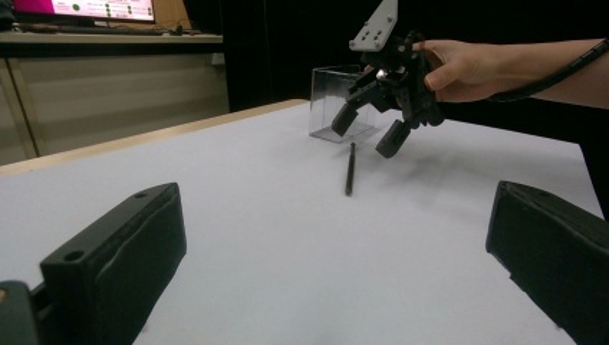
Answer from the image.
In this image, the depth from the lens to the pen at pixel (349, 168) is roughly 367 mm.
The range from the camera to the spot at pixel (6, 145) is 1142 mm.
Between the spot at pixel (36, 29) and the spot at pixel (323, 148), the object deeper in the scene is the spot at pixel (36, 29).
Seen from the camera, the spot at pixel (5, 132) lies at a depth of 1126 mm.
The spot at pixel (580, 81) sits 314 mm from the camera.
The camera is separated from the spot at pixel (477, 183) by 369 mm.
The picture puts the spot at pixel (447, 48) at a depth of 350 mm.
